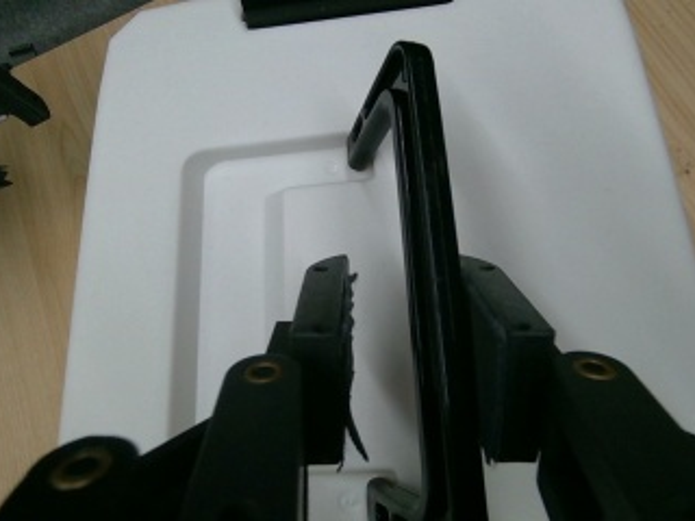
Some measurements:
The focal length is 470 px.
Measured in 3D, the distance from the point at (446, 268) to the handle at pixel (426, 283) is five millimetres.
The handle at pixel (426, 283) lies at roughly ninety millimetres from the camera.
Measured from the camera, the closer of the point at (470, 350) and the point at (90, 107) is the point at (470, 350).
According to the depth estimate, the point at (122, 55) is two hundred fifteen millimetres from the camera.
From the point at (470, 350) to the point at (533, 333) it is sixteen millimetres.
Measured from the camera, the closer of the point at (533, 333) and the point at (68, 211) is the point at (533, 333).
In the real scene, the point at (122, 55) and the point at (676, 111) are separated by three hundred eight millimetres, point to point.
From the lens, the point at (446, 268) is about eighty-nine millimetres away.
